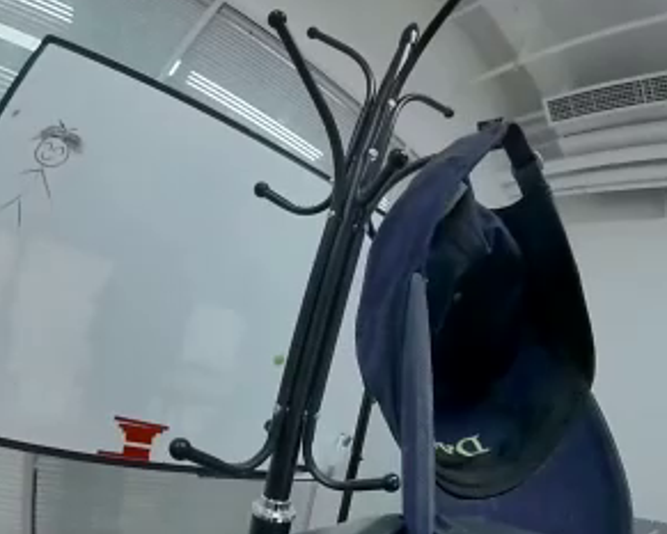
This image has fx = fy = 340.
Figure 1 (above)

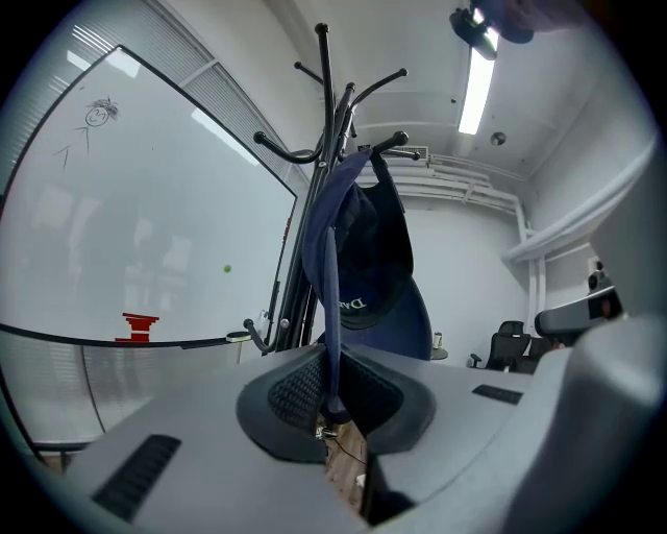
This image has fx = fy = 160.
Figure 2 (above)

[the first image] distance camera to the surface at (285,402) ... 0.37 meters.
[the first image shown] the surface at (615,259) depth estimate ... 1.78 meters.
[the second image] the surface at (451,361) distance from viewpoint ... 1.49 meters.
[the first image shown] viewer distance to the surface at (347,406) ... 0.99 meters.
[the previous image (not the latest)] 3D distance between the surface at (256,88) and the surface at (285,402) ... 1.33 meters.
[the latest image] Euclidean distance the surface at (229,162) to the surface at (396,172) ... 2.02 meters.
